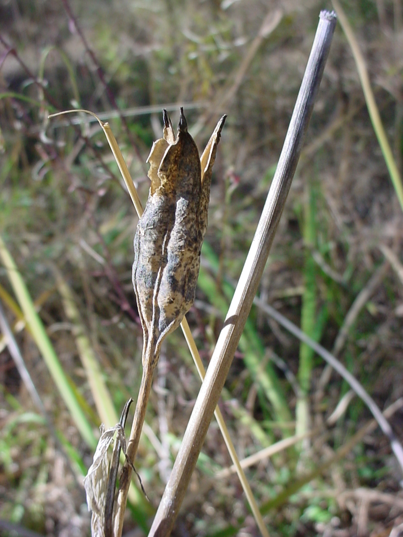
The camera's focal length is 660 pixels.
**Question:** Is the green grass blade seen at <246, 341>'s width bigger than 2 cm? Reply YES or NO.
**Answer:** NO.

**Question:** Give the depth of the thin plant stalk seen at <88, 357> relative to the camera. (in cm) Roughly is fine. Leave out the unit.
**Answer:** 24

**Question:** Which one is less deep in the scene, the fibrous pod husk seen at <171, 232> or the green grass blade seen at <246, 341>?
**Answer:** fibrous pod husk

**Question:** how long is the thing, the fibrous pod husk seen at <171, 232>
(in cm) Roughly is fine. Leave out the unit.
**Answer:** 5

